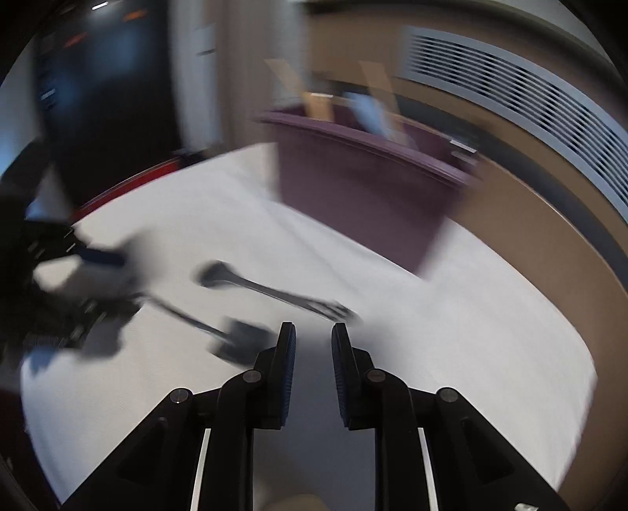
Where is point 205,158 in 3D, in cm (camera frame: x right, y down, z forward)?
(-73.7, -74.6, 142.7)

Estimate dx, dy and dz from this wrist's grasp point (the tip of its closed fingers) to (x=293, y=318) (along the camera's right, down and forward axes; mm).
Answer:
(-15, 1, 44)

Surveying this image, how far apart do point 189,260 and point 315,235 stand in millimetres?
123

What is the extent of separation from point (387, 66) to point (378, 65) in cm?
1.5

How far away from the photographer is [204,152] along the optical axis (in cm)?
146.4

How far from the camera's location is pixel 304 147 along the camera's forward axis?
0.192 m

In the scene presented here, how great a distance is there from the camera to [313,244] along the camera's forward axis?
22.4 centimetres

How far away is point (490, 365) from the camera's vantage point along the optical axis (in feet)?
0.474

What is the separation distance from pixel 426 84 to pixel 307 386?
32.9 centimetres

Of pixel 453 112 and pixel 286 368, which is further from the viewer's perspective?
pixel 453 112

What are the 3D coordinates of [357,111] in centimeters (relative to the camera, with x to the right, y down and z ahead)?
(4.0, -13.8, 18.1)

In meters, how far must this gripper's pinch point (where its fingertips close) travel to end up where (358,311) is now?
0.060

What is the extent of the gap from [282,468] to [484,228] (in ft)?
1.019

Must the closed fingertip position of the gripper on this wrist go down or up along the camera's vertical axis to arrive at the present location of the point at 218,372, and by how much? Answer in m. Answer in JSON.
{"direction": "down", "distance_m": 0.034}

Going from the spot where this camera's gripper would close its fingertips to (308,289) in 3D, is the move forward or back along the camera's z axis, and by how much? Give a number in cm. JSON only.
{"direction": "forward", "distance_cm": 6.2}

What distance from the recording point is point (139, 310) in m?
0.166

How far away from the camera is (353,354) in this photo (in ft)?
0.302

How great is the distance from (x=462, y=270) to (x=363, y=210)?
0.396 feet

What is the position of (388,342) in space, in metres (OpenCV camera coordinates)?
(0.055, 0.054, 0.162)

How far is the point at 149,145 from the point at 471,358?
1935mm

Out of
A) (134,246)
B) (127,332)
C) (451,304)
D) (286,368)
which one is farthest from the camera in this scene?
(134,246)

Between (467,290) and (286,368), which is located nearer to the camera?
(286,368)

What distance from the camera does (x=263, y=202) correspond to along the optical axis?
0.869ft

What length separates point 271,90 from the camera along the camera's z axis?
0.332m

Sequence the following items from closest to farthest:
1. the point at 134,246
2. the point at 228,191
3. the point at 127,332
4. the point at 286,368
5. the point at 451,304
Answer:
the point at 286,368 → the point at 127,332 → the point at 451,304 → the point at 134,246 → the point at 228,191

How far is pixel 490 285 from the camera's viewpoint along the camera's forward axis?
19.9cm
